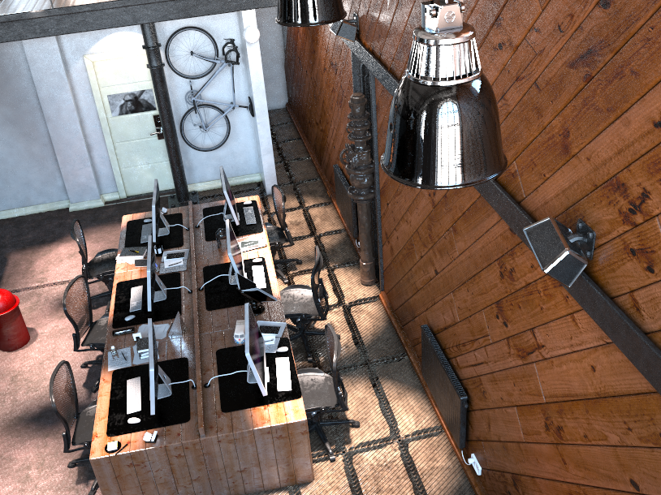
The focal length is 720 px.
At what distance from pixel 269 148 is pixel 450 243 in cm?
541

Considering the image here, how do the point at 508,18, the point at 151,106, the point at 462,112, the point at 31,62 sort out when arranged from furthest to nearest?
1. the point at 151,106
2. the point at 31,62
3. the point at 508,18
4. the point at 462,112

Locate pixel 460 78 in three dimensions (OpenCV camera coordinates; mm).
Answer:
(421, -547, 2334)

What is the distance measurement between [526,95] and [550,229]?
82 cm

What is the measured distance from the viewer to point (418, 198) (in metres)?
6.31

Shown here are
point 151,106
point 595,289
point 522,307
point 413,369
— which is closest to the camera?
point 595,289

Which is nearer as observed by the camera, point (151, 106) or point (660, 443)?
point (660, 443)

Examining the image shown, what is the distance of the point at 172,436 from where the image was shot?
19.0 ft

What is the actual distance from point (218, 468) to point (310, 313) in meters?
2.06

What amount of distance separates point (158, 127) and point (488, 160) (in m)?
8.99

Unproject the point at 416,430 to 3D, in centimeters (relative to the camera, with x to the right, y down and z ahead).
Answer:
(79, 169, 663)

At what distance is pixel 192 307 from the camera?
23.9 feet

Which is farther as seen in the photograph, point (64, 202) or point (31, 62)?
point (64, 202)

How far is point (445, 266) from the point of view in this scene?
590 cm

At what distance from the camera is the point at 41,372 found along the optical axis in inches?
305

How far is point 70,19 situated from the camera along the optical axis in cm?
844

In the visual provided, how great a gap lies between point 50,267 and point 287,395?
16.2 feet

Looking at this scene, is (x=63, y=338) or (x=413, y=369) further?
(x=63, y=338)

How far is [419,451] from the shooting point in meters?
6.43

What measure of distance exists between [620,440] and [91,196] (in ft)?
29.9

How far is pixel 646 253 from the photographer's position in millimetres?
3062

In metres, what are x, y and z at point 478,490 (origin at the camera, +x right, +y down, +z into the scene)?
(1.22, 2.01, 5.94)

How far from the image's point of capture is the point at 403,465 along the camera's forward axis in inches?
248
